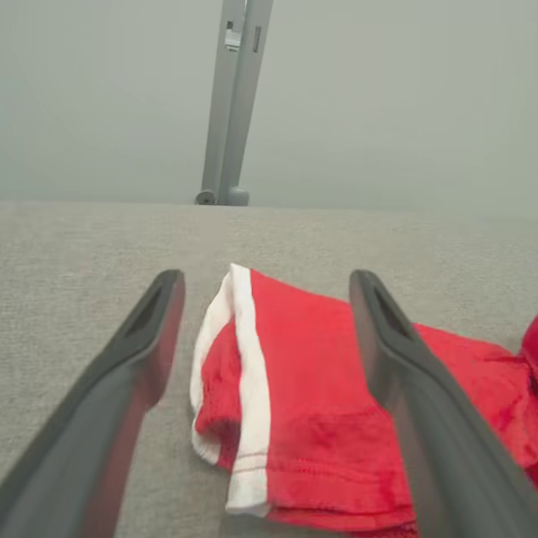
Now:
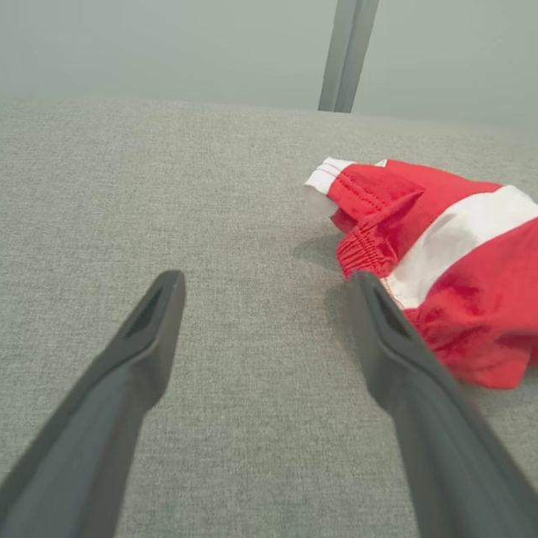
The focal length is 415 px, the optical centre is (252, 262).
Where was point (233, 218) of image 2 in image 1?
hidden
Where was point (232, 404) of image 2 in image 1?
out of view
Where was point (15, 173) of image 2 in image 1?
out of view
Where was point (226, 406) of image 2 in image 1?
out of view
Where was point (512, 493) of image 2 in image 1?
on the gripper
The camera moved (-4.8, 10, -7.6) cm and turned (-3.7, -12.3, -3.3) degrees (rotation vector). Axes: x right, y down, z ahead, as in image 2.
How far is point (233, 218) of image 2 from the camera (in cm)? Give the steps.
Match in image 1: hidden, so can't triangulate
Depth by eye: about 27.8 cm
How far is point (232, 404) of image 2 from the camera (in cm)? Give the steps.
Match in image 1: out of view, so can't triangulate
Depth by eye: about 18.9 cm
